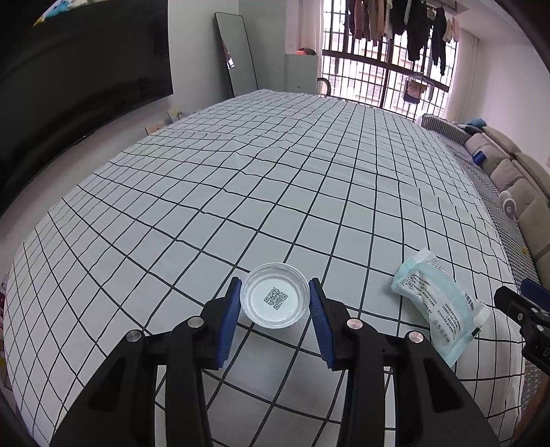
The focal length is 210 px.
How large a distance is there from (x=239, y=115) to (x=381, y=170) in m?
0.398

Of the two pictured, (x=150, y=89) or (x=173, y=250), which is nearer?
(x=173, y=250)

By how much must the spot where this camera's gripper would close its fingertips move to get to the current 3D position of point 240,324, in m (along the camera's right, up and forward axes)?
(-0.027, -0.038, 0.020)

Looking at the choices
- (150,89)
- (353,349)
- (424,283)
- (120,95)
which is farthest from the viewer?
(150,89)

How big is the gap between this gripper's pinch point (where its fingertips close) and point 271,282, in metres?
0.005

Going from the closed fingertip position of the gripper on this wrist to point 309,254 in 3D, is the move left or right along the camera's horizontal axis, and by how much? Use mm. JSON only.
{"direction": "right", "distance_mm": 33}

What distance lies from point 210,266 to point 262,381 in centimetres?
11.1

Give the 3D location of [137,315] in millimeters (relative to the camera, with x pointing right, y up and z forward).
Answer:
(-121, -74, 146)

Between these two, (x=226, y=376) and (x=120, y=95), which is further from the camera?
(x=120, y=95)

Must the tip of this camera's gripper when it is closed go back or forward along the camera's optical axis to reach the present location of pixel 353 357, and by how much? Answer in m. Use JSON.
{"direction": "back", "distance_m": 0.070}

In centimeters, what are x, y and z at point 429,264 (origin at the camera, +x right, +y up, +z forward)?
(13.9, -3.1, 15.3)

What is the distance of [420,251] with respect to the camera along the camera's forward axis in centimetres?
18.8

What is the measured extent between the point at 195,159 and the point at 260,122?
0.218 metres

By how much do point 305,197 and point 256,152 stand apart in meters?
0.144

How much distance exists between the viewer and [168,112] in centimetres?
121.5

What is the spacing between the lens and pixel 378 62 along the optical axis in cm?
235.1

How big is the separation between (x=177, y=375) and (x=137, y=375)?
15 mm

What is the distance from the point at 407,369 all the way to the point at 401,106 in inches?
158.65

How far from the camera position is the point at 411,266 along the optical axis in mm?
165

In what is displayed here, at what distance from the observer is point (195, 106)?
1451 millimetres

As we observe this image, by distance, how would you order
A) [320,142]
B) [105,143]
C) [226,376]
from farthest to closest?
[105,143] > [320,142] > [226,376]

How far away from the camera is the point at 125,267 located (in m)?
0.178

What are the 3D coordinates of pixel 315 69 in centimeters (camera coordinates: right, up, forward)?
(38.9, 158.0, 160.8)

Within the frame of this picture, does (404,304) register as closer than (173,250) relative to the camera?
Yes

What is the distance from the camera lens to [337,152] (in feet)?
1.184

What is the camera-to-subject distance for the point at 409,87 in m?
2.067

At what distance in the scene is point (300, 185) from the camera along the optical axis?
277 mm
